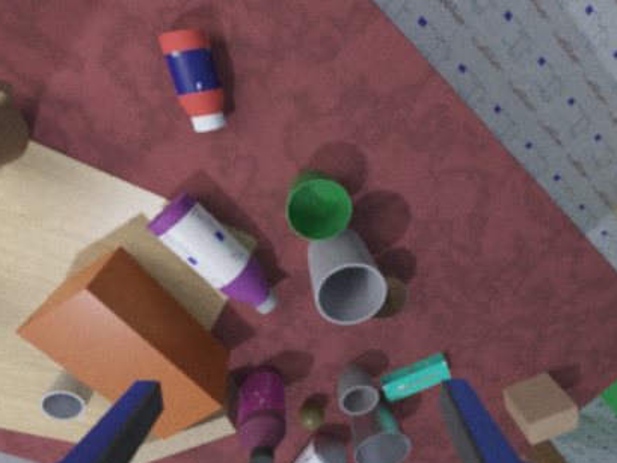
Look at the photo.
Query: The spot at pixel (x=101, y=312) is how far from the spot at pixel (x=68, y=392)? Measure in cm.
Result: 17.6
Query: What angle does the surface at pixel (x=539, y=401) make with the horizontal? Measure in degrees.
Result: 90
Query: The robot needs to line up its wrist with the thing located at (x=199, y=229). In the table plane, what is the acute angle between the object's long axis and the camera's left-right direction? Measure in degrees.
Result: 52
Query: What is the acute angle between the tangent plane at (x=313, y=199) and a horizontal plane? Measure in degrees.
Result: 0
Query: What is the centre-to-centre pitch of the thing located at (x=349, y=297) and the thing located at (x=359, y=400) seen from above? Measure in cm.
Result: 21.7
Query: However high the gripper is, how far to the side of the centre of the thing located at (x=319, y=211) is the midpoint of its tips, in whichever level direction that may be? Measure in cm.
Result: 6.5
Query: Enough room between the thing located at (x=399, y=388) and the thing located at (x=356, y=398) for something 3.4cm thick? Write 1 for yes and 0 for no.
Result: 0
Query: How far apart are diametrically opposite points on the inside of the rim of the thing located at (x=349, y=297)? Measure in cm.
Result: 7.2
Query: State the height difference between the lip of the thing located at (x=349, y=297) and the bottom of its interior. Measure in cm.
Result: 9.7
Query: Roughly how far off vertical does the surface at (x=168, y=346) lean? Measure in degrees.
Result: 0
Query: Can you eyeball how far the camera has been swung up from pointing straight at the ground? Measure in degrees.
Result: 25
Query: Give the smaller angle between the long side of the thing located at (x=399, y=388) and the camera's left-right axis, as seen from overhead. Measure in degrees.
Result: 22
